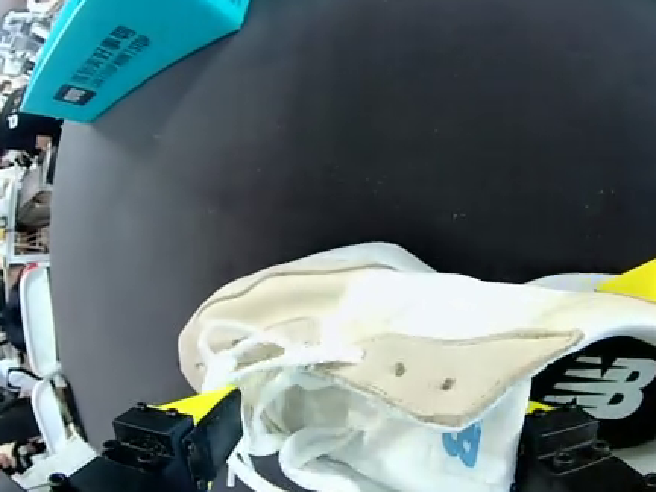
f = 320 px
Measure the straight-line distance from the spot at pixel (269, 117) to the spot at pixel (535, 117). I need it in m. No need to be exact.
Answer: Approximately 0.17 m
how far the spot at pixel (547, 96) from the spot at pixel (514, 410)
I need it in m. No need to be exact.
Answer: Approximately 0.17 m
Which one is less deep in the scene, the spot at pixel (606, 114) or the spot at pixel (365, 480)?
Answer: The spot at pixel (365, 480)
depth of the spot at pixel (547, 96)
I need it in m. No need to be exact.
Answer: Approximately 0.14 m
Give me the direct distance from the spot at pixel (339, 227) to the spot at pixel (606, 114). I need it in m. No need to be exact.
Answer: Approximately 0.18 m
